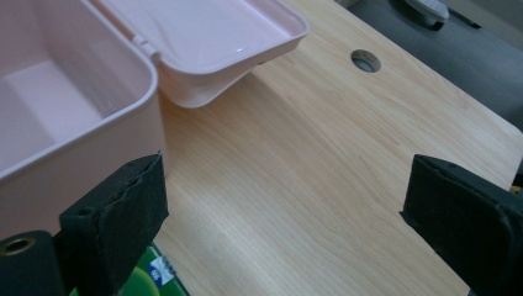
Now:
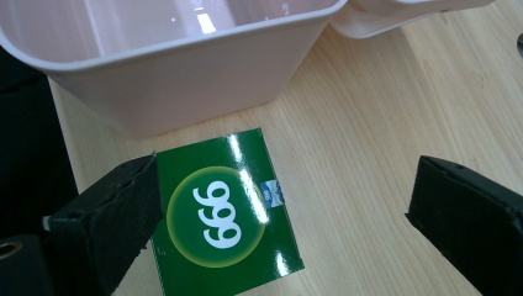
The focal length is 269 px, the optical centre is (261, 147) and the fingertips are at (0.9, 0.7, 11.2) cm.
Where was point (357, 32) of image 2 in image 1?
[199, 101]
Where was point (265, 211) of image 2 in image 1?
[158, 290]
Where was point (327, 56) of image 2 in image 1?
[204, 122]
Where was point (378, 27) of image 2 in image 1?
[214, 92]
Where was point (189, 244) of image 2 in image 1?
out of view
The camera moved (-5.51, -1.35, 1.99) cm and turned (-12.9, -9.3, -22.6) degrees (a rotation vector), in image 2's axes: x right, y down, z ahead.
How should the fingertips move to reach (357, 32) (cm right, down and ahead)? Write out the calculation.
In image 1: (199, 101)
Lens distortion: small
Corrected for the turn = (199, 101) rotated by (12.9, 9.3, 22.6) degrees = (276, 25)
Parallax in x = 276 - 357 = -81 px
Pixels from centre = 276 - 261 = 15 px
Depth = (focal length · move right - pixels from centre · move ahead) / parallax = (269 · (-5.51) - 15 · 1.99) / (-81) = (-1482.19 - 29.85) / (-81) = -1512.04 / (-81) = 18.7 cm
Right of the camera = (x - centre x) · depth / focal length = (357 - 261) · 18.7 / 269 = 6.7 cm
Down from the camera = (y - centre y) · depth / focal length = (32 - 147) · 18.7 / 269 = -8.0 cm
Offset = (right, down, depth) - fingertips = (6.7, -8.0, 18.7) - (0.9, 0.7, 11.2) = (5.8, -8.7, 7.5) cm
Between the fingers? no
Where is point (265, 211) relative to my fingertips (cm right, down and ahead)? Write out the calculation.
In image 1: (158, 290)
Lens distortion: small
Corrected for the turn = (158, 290) rotated by (12.9, 9.3, 22.6) degrees = (180, 180)
Parallax in x = 180 - 265 = -85 px
Pixels from centre = 180 - 261 = -81 px
Depth = (focal length · move right - pixels from centre · move ahead) / parallax = (269 · (-5.51) - (-81) · 1.99) / (-85) = (-1482.19 - (-161.19)) / (-85) = -1321 / (-85) = 15.5 cm
Right of the camera = (x - centre x) · depth / focal length = (265 - 261) · 15.5 / 269 = 0.2 cm
Down from the camera = (y - centre y) · depth / focal length = (211 - 147) · 15.5 / 269 = 3.7 cm
Offset = (right, down, depth) - fingertips = (0.2, 3.7, 15.5) - (0.9, 0.7, 11.2) = (-0.7, 3.0, 4.3) cm
Between the fingers? no
